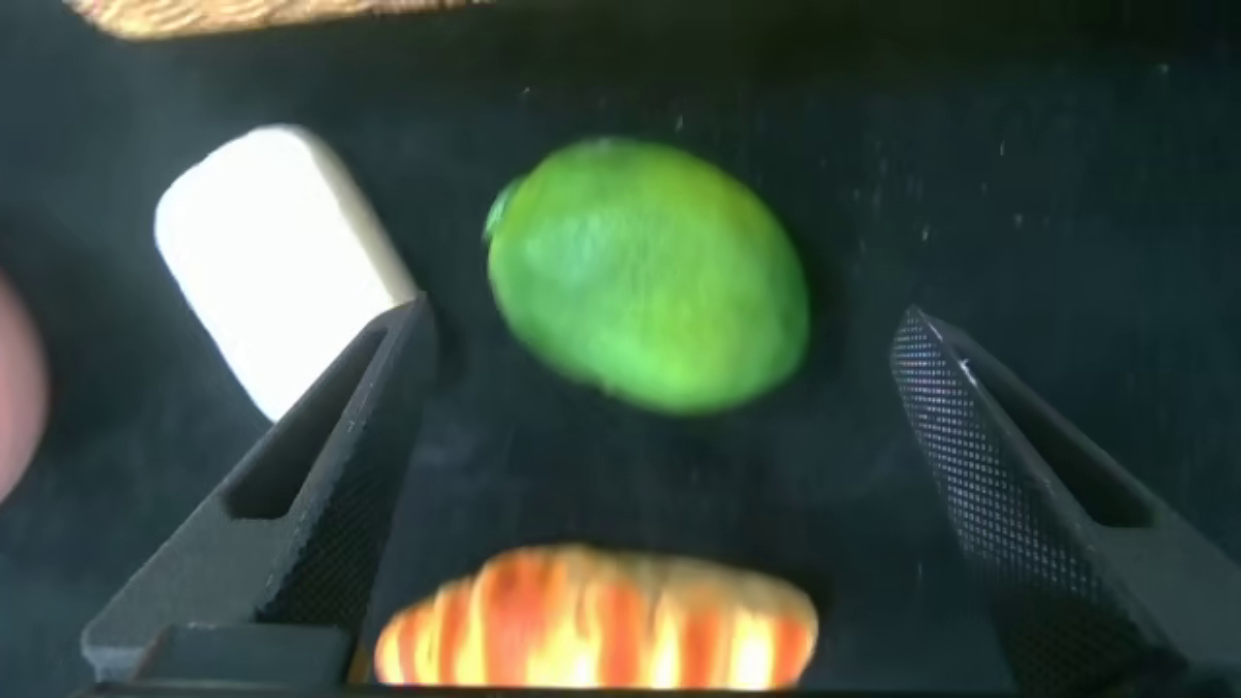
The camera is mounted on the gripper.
Width-wise, the green fruit comes in at 6 cm.
Between the croissant at 574,617 and the green fruit at 648,282, the distance is 12 cm.
A ruler laid along the green fruit would read about 8 cm.
Measured from the camera, the farther of the green fruit and the croissant at 574,617 is the croissant.
